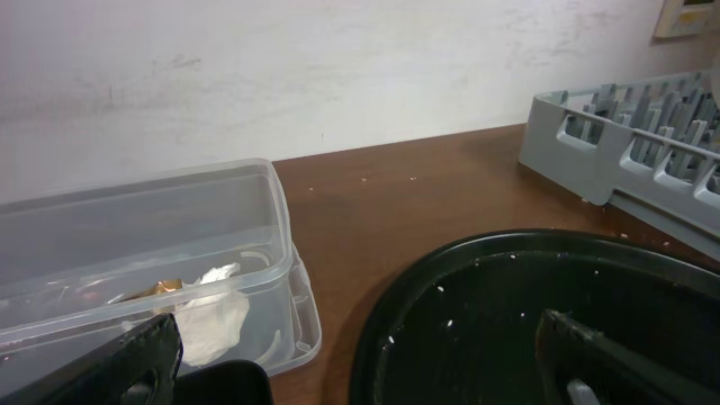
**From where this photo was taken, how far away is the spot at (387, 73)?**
60.4cm

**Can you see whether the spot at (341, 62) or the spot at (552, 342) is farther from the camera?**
The spot at (341, 62)

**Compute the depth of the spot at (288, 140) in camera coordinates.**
60.8cm

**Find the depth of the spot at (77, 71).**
48.0cm

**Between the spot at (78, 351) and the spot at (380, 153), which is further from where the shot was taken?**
The spot at (380, 153)

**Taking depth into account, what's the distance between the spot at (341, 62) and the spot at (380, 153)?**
16.2cm

